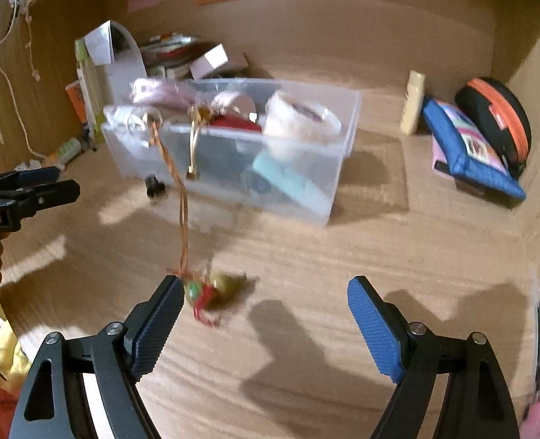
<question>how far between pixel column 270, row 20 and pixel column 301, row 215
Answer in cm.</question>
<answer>33.8 centimetres.</answer>
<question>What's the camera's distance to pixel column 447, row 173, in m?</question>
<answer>0.234 metres.</answer>
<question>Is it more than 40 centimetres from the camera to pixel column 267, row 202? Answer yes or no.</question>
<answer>No.</answer>
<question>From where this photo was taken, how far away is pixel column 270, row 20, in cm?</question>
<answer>29.4 centimetres.</answer>
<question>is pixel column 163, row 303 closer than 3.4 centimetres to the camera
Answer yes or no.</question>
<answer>No.</answer>
